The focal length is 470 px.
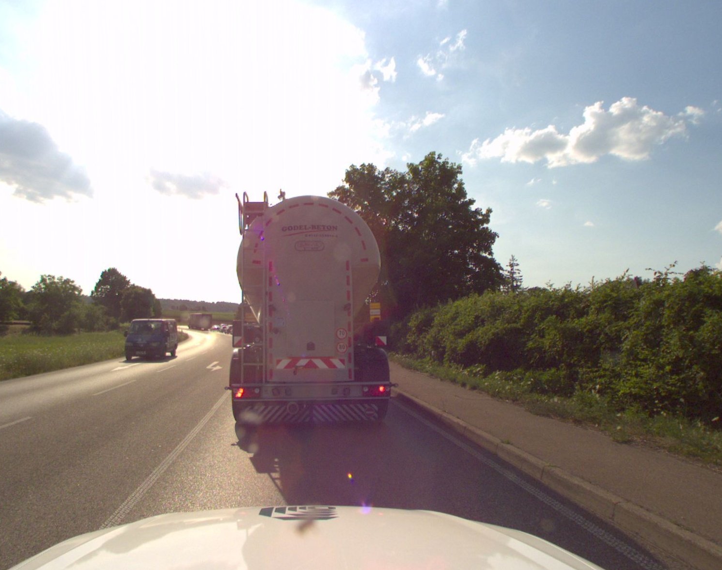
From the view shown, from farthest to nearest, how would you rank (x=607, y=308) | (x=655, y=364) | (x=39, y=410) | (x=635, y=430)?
1. (x=607, y=308)
2. (x=39, y=410)
3. (x=655, y=364)
4. (x=635, y=430)

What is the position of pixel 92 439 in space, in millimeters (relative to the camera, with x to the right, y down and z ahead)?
(-3807, 2143, 5964)

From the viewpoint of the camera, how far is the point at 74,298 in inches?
2793

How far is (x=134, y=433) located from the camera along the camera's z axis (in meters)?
6.47

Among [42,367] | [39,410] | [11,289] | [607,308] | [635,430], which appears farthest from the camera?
[11,289]

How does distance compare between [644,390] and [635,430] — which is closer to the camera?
[635,430]

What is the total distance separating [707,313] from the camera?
23.2ft

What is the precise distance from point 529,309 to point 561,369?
2.38 m

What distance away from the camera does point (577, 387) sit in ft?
25.8

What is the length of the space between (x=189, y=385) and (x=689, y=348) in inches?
417

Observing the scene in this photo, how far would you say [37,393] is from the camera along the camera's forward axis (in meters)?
10.3

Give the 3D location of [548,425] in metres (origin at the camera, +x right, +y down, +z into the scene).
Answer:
(2.60, 2.00, 7.01)

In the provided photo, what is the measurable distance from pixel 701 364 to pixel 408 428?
3.86 m

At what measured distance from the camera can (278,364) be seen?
7036mm

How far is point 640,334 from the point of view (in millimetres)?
8058

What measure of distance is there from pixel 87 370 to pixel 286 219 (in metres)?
13.3

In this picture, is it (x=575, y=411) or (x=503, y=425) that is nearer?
(x=503, y=425)

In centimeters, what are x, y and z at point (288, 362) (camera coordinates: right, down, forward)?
(-116, 118, 705)

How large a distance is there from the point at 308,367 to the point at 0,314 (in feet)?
255

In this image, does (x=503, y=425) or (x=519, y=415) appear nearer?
(x=503, y=425)

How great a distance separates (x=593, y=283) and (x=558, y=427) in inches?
224

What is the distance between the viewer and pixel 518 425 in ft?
22.7

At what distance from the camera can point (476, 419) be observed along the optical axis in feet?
24.3
